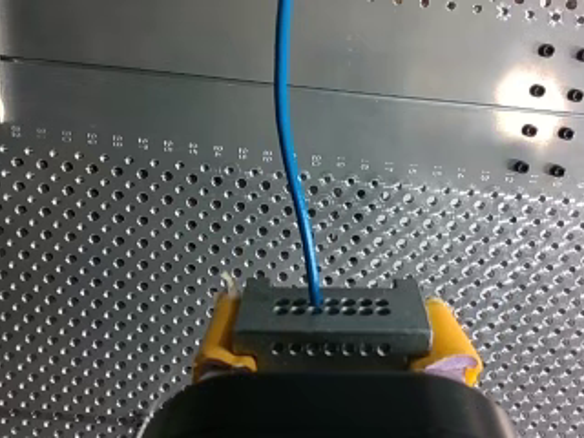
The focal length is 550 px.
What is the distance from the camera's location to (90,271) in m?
0.484

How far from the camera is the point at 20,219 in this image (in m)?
0.473

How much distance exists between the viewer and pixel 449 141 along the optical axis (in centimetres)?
43.7

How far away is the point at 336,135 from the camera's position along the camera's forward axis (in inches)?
17.34

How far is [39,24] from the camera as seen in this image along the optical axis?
0.428m

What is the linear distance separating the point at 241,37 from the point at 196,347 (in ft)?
0.885

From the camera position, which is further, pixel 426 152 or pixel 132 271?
pixel 132 271

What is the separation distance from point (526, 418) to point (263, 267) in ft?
0.955

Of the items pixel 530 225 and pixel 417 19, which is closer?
pixel 417 19

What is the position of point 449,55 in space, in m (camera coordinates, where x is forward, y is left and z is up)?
(0.419, -0.121, 0.125)

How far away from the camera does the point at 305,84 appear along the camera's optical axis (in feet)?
1.412

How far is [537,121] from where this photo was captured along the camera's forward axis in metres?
0.429

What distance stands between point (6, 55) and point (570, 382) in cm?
55.3

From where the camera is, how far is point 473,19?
0.411m

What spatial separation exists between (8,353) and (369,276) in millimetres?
334

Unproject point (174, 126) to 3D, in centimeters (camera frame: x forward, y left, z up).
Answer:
(44.5, 9.3, 7.3)

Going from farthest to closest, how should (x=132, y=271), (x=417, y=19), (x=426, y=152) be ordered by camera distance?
(x=132, y=271) → (x=426, y=152) → (x=417, y=19)

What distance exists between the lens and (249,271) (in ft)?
1.569

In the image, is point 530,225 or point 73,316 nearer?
point 530,225

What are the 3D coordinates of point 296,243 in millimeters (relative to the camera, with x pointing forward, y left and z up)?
(471, -4, -21)

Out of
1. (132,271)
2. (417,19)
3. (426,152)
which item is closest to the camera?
(417,19)

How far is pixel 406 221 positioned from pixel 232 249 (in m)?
0.150

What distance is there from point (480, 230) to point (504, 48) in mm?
146
